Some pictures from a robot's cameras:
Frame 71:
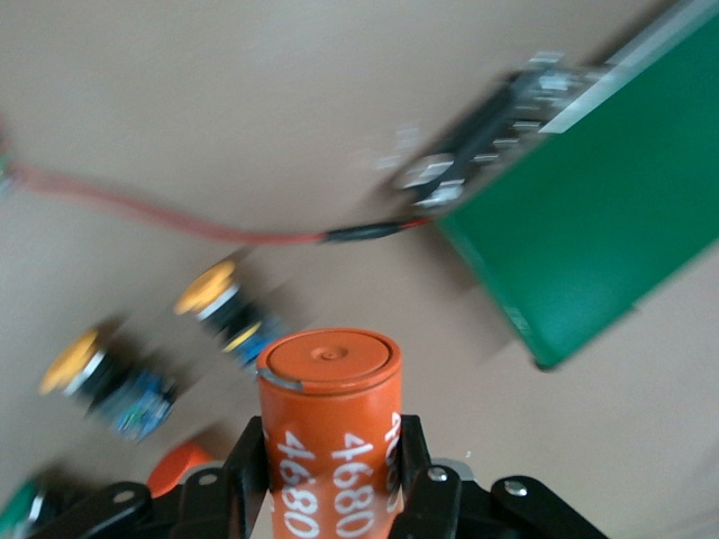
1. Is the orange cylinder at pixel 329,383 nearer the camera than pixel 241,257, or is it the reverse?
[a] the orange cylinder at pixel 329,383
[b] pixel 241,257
a
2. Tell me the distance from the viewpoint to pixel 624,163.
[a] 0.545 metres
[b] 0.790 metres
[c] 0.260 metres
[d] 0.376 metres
c
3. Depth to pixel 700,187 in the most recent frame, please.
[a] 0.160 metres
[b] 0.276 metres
b
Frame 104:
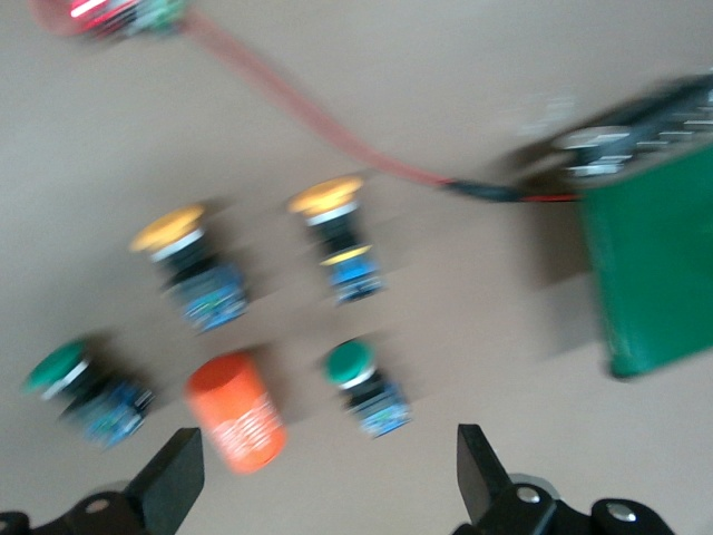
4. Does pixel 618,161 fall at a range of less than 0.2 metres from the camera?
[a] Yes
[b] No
b
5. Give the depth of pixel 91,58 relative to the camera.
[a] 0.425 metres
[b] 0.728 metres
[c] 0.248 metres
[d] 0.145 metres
c
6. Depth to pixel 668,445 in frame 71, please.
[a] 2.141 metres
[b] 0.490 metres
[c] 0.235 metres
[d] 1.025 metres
b
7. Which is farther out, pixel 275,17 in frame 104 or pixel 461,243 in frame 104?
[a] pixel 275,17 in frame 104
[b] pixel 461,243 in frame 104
b
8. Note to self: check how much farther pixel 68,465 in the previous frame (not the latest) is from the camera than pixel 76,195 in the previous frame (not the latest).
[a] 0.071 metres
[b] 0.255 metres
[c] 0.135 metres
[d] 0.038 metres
a
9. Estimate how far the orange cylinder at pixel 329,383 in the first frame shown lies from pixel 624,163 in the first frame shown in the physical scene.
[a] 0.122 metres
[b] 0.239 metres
b
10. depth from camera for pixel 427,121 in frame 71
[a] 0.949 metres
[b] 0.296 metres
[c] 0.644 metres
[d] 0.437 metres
b
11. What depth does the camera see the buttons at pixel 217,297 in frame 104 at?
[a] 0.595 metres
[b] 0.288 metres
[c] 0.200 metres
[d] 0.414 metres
b
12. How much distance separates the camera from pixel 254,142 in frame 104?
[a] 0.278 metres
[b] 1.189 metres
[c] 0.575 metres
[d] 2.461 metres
a
